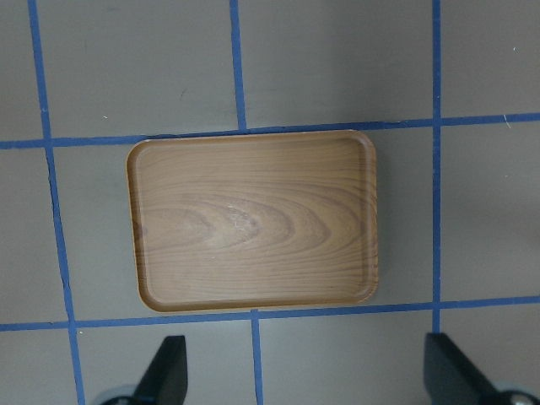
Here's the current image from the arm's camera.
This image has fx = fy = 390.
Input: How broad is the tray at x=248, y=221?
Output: 12.2 in
